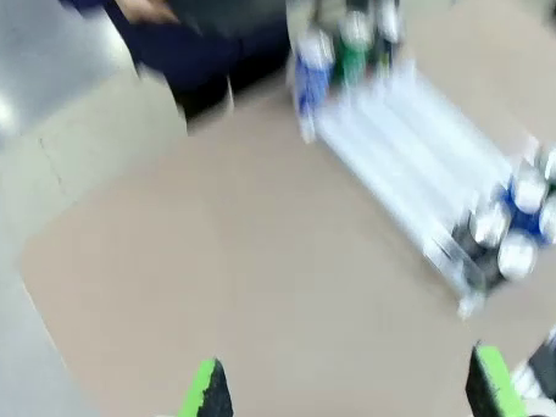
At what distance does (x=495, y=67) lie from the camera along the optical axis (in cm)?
75.3

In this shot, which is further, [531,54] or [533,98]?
[531,54]

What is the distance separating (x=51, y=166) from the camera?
1619mm

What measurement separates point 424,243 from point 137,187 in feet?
1.39

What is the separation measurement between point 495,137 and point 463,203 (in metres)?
0.16

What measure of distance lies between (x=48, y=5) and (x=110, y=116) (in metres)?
1.00

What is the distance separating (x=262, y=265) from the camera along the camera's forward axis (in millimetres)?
590

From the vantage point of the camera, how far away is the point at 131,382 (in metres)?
0.53

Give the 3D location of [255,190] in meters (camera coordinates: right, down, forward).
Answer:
(-0.032, -0.025, 0.633)

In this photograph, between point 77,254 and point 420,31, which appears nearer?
point 77,254

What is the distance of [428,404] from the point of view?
518 mm

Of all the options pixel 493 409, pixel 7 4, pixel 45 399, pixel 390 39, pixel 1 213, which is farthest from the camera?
pixel 7 4

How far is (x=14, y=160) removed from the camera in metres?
1.63

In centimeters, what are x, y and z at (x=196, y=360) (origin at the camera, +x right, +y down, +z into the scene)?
(-10.7, 19.3, 54.0)

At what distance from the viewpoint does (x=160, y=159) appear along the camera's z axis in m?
0.65

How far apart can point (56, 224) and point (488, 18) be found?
0.91 metres

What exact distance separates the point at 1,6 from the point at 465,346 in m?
2.79

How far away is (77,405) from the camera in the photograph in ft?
4.17

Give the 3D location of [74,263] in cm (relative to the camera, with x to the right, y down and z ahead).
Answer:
(-29.2, 7.5, 58.6)

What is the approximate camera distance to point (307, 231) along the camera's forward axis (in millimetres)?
610

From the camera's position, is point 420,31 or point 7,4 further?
point 7,4

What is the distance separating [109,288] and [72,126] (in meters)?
1.36

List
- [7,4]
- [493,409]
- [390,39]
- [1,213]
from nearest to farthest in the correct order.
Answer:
[493,409]
[390,39]
[1,213]
[7,4]
